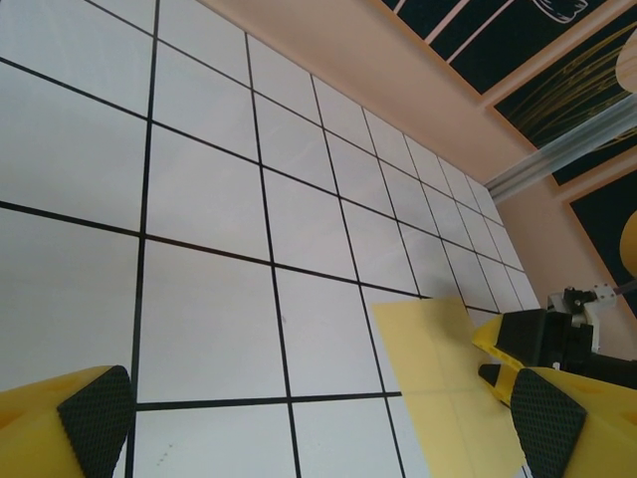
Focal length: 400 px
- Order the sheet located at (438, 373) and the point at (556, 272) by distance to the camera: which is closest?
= sheet located at (438, 373)
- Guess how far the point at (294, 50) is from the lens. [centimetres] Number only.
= 50.2
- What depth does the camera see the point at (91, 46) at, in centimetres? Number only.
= 28.6
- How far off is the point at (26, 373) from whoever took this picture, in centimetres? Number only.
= 17.3
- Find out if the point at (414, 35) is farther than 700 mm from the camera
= no
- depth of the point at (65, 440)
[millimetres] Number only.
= 72
